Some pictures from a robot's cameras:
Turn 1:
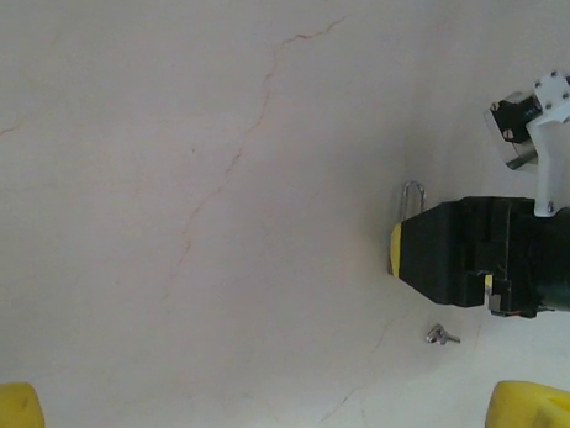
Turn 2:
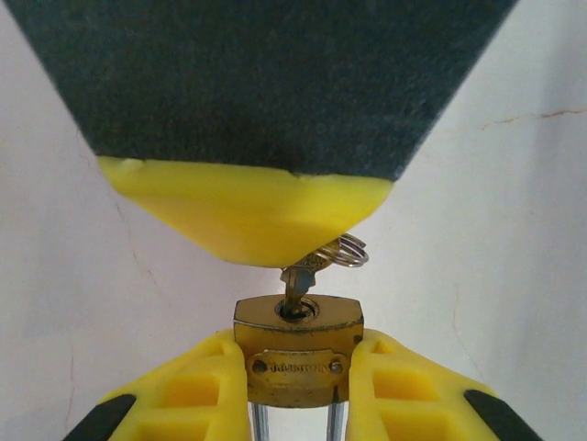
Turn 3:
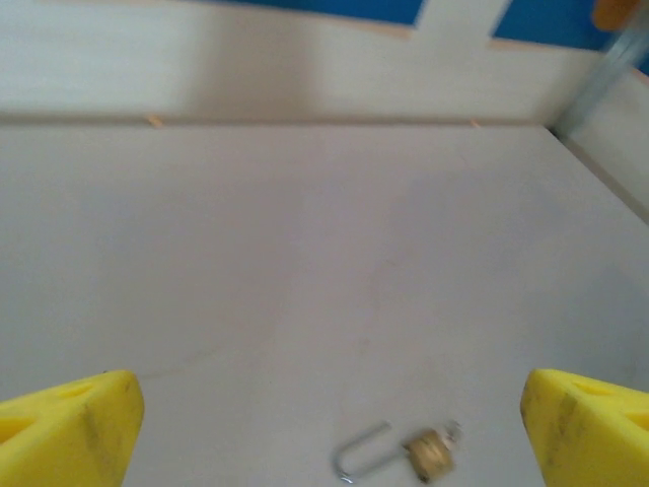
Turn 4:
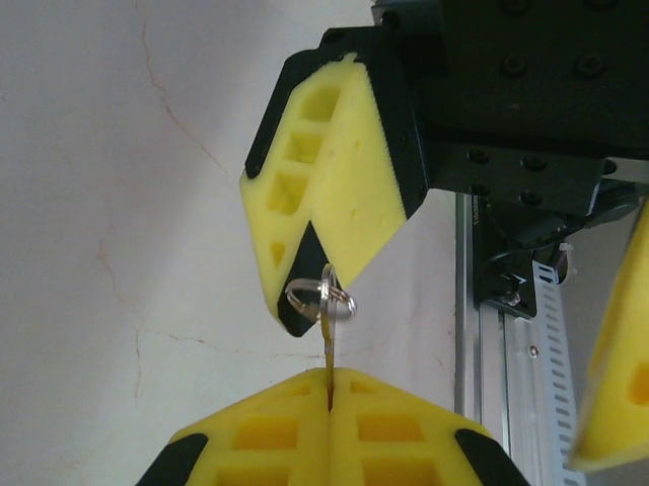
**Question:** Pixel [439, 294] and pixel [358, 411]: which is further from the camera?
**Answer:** Pixel [439, 294] is farther.

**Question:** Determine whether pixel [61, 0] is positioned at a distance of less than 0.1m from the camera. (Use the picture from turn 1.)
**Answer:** No.

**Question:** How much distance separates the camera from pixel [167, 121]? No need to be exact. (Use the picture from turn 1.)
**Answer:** I'd estimate 0.27m.

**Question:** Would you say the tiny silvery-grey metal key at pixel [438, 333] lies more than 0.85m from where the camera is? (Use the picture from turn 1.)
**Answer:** No.

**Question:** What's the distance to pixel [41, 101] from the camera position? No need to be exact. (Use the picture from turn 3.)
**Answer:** It's roughly 0.41m from the lens.

